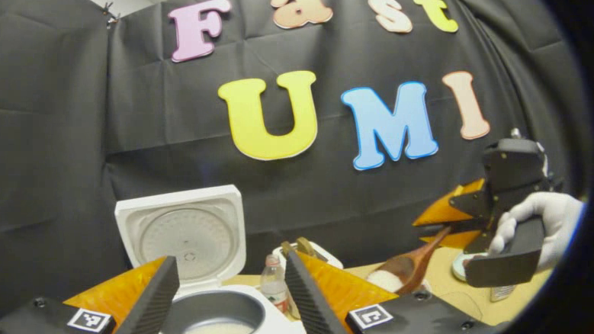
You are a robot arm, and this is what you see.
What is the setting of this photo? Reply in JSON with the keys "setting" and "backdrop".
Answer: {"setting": "indoor tabletop workspace", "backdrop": "black cloth with large colourful letters"}
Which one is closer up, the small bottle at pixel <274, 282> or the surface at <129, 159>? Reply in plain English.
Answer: The small bottle at pixel <274, 282> is nearer.
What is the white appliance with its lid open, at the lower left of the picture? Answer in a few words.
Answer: It looks like a rice cooker.
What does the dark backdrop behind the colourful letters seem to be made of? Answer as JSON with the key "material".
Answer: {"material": "fabric"}
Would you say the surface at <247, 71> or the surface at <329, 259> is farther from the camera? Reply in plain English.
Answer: Looks like the surface at <247, 71>.
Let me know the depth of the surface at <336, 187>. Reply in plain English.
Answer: It's 874 mm away.
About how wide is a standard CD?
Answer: A standard CD is about 12 centimetres across.
